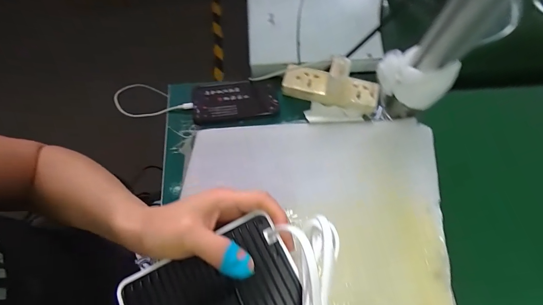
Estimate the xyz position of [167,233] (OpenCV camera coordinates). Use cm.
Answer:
(-8.5, 6.6, 24.0)

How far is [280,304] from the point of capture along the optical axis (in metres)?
0.249

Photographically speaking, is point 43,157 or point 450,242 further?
point 450,242

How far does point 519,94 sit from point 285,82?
0.485m

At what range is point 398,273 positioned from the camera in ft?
1.442

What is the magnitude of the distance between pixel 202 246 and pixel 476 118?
65.9 centimetres

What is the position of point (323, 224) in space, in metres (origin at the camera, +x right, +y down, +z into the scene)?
(0.041, 0.057, 0.230)

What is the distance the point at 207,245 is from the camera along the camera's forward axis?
0.233 meters

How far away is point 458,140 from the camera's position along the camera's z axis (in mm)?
665

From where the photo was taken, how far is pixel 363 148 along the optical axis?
1.687 ft

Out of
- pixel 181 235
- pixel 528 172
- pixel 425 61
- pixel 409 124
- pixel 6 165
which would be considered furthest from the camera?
pixel 528 172

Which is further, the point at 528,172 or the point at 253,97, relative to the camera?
the point at 528,172

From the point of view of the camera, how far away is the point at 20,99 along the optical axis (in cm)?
56.0

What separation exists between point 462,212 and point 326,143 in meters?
0.417

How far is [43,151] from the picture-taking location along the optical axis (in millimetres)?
368

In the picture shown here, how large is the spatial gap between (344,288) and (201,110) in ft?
1.244

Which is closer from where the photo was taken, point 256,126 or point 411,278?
point 411,278

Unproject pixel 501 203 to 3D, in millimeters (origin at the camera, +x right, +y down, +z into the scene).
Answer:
(517, 114, 660)

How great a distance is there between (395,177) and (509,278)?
0.402m

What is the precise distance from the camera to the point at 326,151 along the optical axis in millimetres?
519

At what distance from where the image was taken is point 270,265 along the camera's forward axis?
257 mm

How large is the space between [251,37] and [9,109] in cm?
48.3

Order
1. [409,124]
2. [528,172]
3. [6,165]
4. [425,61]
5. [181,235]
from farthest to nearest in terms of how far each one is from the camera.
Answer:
[528,172], [409,124], [425,61], [6,165], [181,235]
